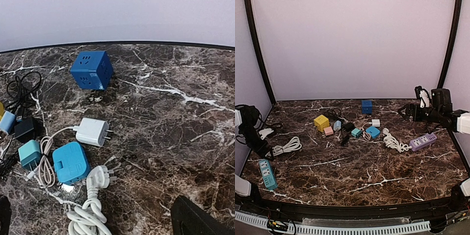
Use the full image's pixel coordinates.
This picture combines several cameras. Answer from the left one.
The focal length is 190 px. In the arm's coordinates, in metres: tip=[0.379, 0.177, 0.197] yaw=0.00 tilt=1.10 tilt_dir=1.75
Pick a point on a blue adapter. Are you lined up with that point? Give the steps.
Blue adapter: pixel (70, 163)
Where the gripper would land if lowered straight down: (137, 221)
Offset right in the image ≈ -0.098 m
Offset up in the image ≈ 0.098 m
Image right, in the arm's axes = (cos(yaw), sin(yaw)) = (cos(0.00), sin(0.00)) = (1.000, 0.000)
Image up, in the arm's axes = (-sin(yaw), cos(yaw)) = (0.000, 1.000)
Move = offset right × image right + offset up × image up = -0.098 × (1.000, 0.000) + 0.098 × (0.000, 1.000) = (-0.098, 0.098) m
New position = tip + move = (0.379, 0.177) + (-0.098, 0.098) = (0.281, 0.275) m
Distance to move = √((-0.098)² + 0.098²) = 0.139 m
Lined up (within 0.02 m)? 0.139 ≥ 0.02, so no
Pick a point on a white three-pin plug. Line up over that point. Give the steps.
White three-pin plug: pixel (100, 176)
Where the gripper would land if lowered straight down: (137, 221)
Offset right in the image ≈ -0.043 m
Offset up in the image ≈ 0.067 m
Image right, in the arm's axes = (cos(yaw), sin(yaw)) = (cos(0.00), sin(0.00)) = (1.000, 0.000)
Image up, in the arm's axes = (-sin(yaw), cos(yaw)) = (0.000, 1.000)
Move = offset right × image right + offset up × image up = -0.043 × (1.000, 0.000) + 0.067 × (0.000, 1.000) = (-0.043, 0.067) m
New position = tip + move = (0.379, 0.177) + (-0.043, 0.067) = (0.336, 0.244) m
Distance to move = √((-0.043)² + 0.067²) = 0.080 m
Lined up to begin with (within 0.02 m)? 0.080 ≥ 0.02, so no
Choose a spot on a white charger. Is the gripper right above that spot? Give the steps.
White charger: pixel (92, 131)
Where the gripper would land if lowered straight down: (137, 221)
Offset right in the image ≈ -0.055 m
Offset up in the image ≈ 0.145 m
Image right, in the arm's axes = (cos(yaw), sin(yaw)) = (cos(0.00), sin(0.00)) = (1.000, 0.000)
Image up, in the arm's axes = (-sin(yaw), cos(yaw)) = (0.000, 1.000)
Move = offset right × image right + offset up × image up = -0.055 × (1.000, 0.000) + 0.145 × (0.000, 1.000) = (-0.055, 0.145) m
New position = tip + move = (0.379, 0.177) + (-0.055, 0.145) = (0.324, 0.322) m
Distance to move = √((-0.055)² + 0.145²) = 0.155 m
Lined up (within 0.02 m)? 0.155 ≥ 0.02, so no
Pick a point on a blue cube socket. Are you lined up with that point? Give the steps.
Blue cube socket: pixel (91, 70)
Where the gripper would land if lowered straight down: (137, 221)
Offset right in the image ≈ -0.044 m
Offset up in the image ≈ 0.251 m
Image right, in the arm's axes = (cos(yaw), sin(yaw)) = (cos(0.00), sin(0.00)) = (1.000, 0.000)
Image up, in the arm's axes = (-sin(yaw), cos(yaw)) = (0.000, 1.000)
Move = offset right × image right + offset up × image up = -0.044 × (1.000, 0.000) + 0.251 × (0.000, 1.000) = (-0.044, 0.251) m
New position = tip + move = (0.379, 0.177) + (-0.044, 0.251) = (0.335, 0.428) m
Distance to move = √((-0.044)² + 0.251²) = 0.255 m
Lined up (within 0.02 m)? 0.255 ≥ 0.02, so no
